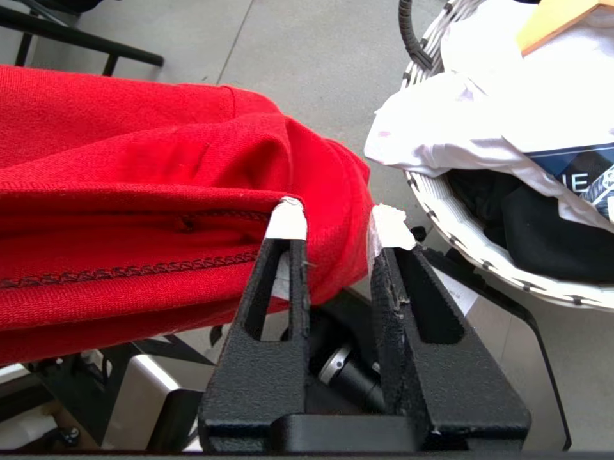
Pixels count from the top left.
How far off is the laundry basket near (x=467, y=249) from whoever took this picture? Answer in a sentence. From the viewpoint of this photo, the laundry basket near (x=467, y=249) is 44 centimeters away.
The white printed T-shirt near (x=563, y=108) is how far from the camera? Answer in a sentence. The distance between the lens and the white printed T-shirt near (x=563, y=108) is 38 centimeters.
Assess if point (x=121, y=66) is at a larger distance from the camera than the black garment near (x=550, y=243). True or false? True.
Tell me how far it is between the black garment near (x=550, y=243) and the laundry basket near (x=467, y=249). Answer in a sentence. The 3D distance between the black garment near (x=550, y=243) and the laundry basket near (x=467, y=249) comes to 8 centimeters.
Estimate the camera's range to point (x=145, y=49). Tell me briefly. The z-distance from the camera to point (x=145, y=49) is 110 centimeters.
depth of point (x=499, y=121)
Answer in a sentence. Seen from the camera, point (x=499, y=121) lies at a depth of 41 centimeters.
